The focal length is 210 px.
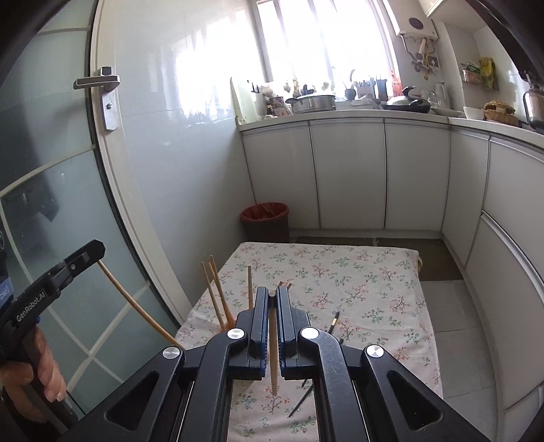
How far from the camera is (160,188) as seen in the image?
62.4cm

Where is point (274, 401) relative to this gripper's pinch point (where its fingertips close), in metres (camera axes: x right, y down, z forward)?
(0.001, 0.261, 0.171)

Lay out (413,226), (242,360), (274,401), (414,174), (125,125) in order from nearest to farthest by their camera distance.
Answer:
(242,360)
(274,401)
(125,125)
(414,174)
(413,226)

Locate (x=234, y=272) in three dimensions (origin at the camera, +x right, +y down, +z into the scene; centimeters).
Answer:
(-12.2, 10.7, 65.6)

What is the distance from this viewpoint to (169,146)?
0.634m

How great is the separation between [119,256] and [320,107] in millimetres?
1112

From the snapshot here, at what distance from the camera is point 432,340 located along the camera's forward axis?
32.7 cm

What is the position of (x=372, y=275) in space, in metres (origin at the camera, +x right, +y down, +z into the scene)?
(0.279, 0.102, 0.535)

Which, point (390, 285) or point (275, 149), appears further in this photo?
point (275, 149)

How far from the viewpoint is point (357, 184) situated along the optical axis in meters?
1.055

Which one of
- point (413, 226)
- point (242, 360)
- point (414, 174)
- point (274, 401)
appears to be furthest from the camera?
point (413, 226)

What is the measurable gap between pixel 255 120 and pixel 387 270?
117.3 centimetres

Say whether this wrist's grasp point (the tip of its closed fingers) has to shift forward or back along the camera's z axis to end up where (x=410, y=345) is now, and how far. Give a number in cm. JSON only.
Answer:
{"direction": "forward", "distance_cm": 19.6}

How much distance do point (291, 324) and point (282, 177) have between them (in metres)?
1.157

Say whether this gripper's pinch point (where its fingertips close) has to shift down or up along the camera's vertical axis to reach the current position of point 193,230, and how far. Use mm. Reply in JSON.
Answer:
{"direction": "up", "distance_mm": 73}

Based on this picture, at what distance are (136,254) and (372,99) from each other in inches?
62.09

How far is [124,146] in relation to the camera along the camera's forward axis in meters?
0.363

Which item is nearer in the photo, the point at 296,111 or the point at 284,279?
the point at 284,279

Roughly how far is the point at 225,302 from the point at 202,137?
74.5 cm

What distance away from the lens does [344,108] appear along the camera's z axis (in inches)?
49.91

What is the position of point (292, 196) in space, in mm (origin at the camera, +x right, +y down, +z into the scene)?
(115, -252, 1218)

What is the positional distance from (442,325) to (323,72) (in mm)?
1818

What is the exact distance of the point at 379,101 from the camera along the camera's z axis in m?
1.094

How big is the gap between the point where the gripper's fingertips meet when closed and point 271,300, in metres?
0.011

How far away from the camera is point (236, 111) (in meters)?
1.028

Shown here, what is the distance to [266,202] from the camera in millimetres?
1294
